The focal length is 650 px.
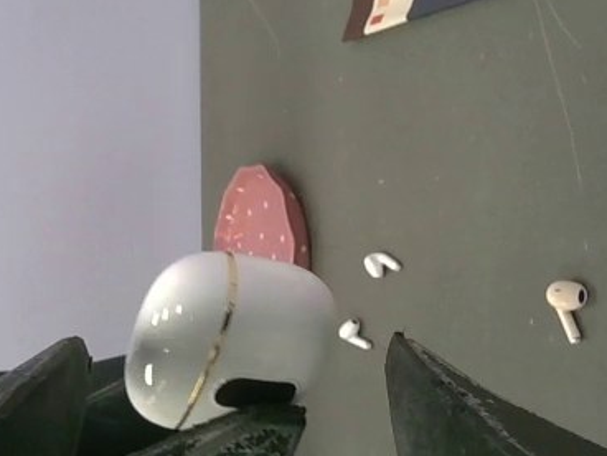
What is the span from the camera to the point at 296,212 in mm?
592

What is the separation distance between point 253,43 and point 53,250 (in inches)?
14.26

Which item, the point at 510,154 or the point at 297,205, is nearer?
the point at 510,154

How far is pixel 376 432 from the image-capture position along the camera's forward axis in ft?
1.62

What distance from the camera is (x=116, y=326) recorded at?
0.84m

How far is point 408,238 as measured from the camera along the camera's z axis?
46.5 cm

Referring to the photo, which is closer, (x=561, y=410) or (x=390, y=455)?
(x=561, y=410)

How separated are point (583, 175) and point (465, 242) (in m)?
0.09

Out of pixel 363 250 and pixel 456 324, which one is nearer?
pixel 456 324

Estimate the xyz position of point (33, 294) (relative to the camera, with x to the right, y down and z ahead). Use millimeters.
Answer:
(-342, 84, 792)

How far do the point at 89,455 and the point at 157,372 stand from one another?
79mm

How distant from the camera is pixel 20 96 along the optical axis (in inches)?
31.31

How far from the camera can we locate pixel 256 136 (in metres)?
0.70

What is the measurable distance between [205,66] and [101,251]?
0.28 metres

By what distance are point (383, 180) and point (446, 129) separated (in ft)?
0.24

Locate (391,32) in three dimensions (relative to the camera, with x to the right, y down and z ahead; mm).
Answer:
(64, -143, 488)

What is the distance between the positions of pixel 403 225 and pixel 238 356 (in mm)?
345

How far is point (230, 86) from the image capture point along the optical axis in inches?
30.21

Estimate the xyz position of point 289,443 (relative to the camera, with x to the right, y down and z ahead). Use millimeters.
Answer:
(-3, 51, 151)

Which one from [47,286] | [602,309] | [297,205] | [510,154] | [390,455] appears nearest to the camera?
[602,309]

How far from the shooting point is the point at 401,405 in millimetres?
134

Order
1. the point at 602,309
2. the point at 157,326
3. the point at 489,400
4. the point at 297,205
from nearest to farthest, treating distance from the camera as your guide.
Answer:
the point at 489,400, the point at 157,326, the point at 602,309, the point at 297,205

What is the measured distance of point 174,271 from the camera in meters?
0.14
